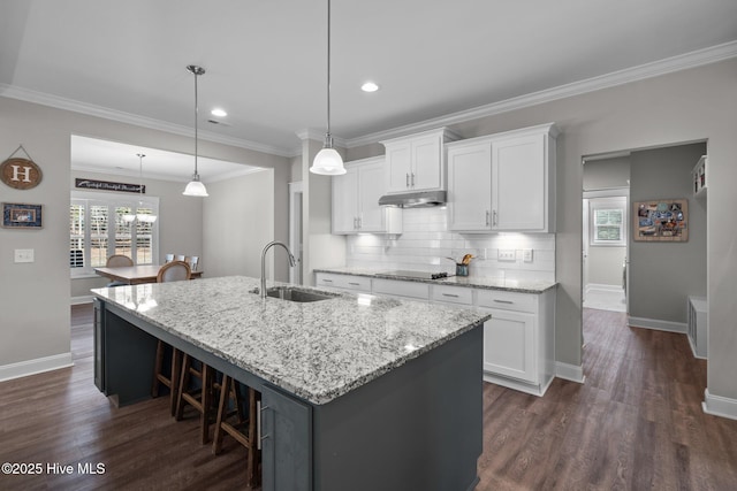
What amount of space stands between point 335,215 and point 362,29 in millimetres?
2711

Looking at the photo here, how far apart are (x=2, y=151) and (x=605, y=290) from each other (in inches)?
380

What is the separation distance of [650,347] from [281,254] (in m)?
4.99

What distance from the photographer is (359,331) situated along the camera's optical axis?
1.53 meters

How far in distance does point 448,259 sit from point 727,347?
2.27 meters

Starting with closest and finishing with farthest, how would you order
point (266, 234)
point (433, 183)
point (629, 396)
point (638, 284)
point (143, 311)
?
point (143, 311) < point (629, 396) < point (433, 183) < point (638, 284) < point (266, 234)

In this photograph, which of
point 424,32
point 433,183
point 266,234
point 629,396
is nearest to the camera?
point 424,32

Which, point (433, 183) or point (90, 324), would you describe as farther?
point (90, 324)

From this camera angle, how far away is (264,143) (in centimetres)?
515

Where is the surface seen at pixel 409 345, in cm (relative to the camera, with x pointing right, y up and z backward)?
(15, -38, -133)

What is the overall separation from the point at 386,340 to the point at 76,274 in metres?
8.02

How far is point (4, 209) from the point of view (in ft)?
10.6

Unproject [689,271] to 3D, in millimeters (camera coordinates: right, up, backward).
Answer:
(4256, -351, -4703)

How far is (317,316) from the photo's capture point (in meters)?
1.81

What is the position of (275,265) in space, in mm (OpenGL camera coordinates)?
(-1449, -306, -5539)

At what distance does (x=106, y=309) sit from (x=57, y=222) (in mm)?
1624

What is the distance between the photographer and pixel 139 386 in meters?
2.79

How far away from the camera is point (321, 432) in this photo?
1022mm

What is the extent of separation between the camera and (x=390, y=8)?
6.92ft

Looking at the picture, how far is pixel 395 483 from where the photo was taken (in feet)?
4.24

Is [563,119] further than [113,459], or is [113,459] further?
[563,119]

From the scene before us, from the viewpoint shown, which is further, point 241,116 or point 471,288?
point 241,116

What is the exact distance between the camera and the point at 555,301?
330 centimetres
